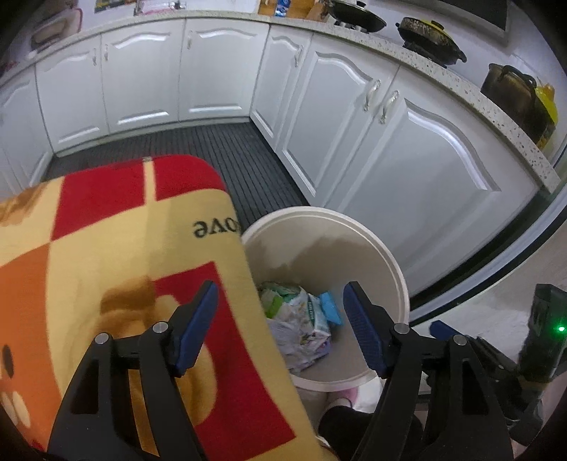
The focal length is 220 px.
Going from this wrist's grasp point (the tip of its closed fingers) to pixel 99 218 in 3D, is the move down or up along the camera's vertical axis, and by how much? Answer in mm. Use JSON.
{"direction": "up", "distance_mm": 49}

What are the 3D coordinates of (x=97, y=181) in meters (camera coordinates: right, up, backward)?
(-0.223, 0.062, -0.192)

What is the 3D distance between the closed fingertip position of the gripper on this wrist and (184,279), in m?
0.083

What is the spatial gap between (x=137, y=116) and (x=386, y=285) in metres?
1.420

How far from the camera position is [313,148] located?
81.3 centimetres

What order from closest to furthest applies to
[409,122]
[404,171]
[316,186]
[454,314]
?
[454,314], [409,122], [404,171], [316,186]

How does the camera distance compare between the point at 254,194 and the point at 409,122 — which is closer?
the point at 409,122

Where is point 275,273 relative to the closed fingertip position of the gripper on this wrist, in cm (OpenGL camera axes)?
(-0.9, -5.1, -31.6)

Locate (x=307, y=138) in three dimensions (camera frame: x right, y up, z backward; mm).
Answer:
(112, 383, -831)

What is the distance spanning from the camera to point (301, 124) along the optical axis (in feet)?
2.775

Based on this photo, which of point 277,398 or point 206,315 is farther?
point 277,398

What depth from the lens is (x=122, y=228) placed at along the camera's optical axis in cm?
16.9

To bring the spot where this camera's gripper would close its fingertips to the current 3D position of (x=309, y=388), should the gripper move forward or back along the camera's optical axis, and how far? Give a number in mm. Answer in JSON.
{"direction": "forward", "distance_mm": 53}

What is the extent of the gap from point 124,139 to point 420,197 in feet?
4.894

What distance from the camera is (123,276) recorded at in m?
0.146

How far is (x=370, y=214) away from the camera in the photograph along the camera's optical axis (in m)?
0.634

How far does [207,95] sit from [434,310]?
142.2 centimetres

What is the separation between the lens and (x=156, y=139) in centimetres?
105.3

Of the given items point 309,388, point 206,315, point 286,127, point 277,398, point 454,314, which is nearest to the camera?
point 206,315

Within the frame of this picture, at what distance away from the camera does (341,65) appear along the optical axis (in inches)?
21.53

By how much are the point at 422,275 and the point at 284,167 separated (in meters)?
0.866

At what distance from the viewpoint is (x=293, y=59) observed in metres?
0.748

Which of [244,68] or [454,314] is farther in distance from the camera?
[244,68]

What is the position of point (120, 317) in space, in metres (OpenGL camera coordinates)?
(-0.125, -0.066, -0.127)

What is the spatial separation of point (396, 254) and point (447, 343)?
572mm

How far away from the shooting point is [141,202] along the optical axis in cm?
19.1

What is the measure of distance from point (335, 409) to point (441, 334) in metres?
0.459
